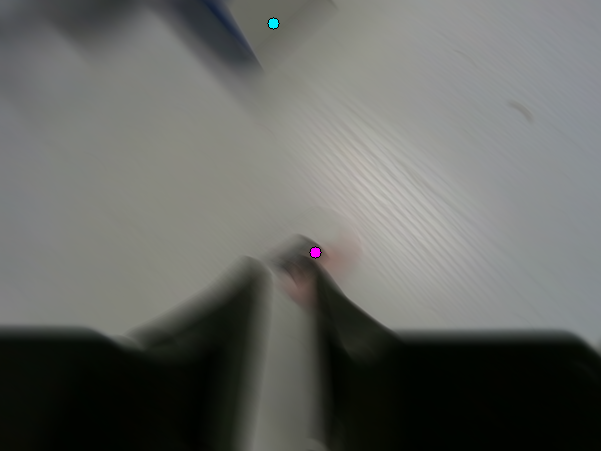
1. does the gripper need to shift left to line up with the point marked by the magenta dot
no
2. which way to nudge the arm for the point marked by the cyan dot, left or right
Left, I think.
